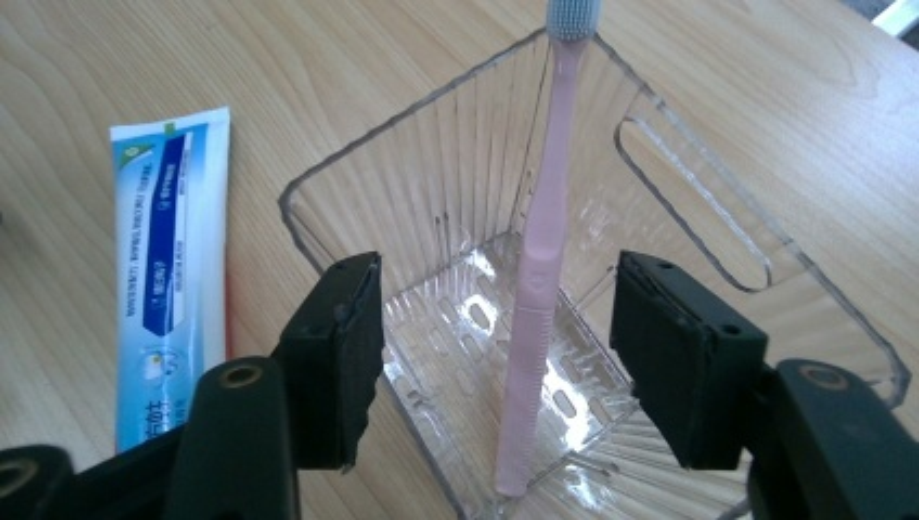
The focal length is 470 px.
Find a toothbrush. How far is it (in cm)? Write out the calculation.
Pixel: (534, 274)
Opposite edges: (524, 244), (562, 249)
Size in pixels = √((562 - 524)² + (249 - 244)²) = 38 px
True size ≈ 1.1 cm
Distance = focal length · true size / size in pixels = 470 · 1.1 / 38 = 13.6 cm
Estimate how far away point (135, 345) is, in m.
0.175
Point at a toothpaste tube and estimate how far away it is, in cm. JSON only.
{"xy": [170, 154], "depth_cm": 22.4}
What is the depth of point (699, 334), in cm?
7.2
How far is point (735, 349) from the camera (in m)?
0.069
